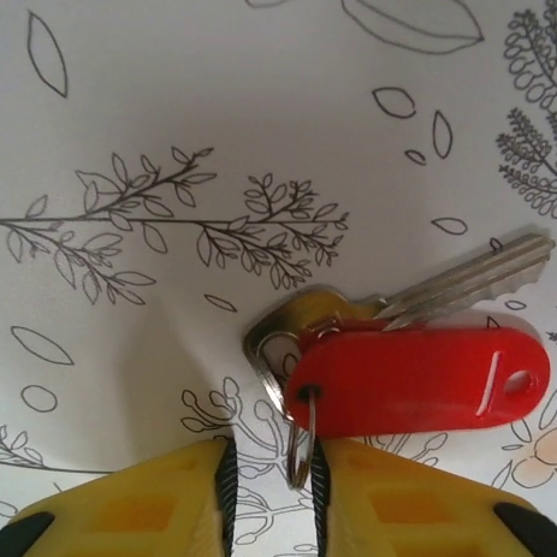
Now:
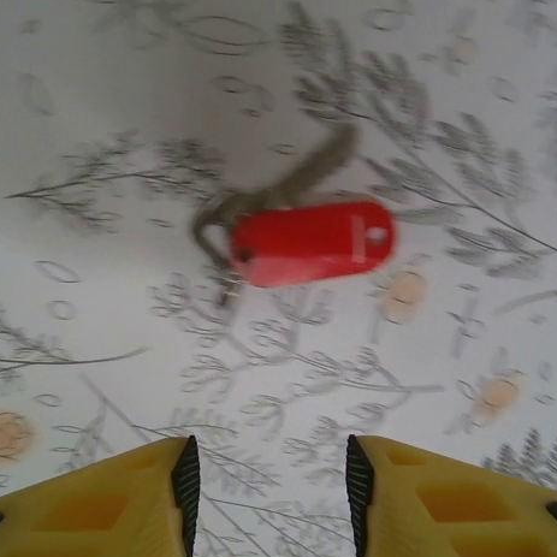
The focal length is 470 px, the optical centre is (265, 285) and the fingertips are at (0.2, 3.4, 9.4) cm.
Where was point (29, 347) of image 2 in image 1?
out of view
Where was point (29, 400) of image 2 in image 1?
out of view
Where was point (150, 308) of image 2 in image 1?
[182, 418]
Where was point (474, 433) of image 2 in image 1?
out of view
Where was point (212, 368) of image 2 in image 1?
[246, 504]
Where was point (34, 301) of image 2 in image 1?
out of view
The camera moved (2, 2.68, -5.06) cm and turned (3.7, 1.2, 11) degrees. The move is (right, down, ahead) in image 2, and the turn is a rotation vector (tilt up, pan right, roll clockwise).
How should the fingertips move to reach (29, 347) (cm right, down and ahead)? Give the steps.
In image 1: out of view, so can't triangulate
Depth by eye ≈ 13.5 cm
Right of the camera = (x - centre x) * depth / focal length = (29 - 265) * 13.5 / 470 = -6.8 cm
Down from the camera = (y - centre y) * depth / focal length = (347 - 285) * 13.5 / 470 = 1.8 cm
From the fingertips = (right, down, depth) - fingertips = (-6.8, 1.8, 13.5) - (0.2, 3.4, 9.4) = (-7.0, -1.6, 4.1) cm
If I closed now, would that point be between the fingertips? no
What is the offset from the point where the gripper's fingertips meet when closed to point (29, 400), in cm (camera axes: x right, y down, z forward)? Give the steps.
In image 1: out of view, so can't triangulate
Depth by eye ≈ 14.1 cm
Right of the camera = (x - centre x) * depth / focal length = (29 - 265) * 14.1 / 470 = -7.1 cm
Down from the camera = (y - centre y) * depth / focal length = (400 - 285) * 14.1 / 470 = 3.5 cm
From the fingertips = (right, down, depth) - fingertips = (-7.1, 3.5, 14.1) - (0.2, 3.4, 9.4) = (-7.3, 0.1, 4.7) cm
If I closed now, would that point be between the fingertips? no
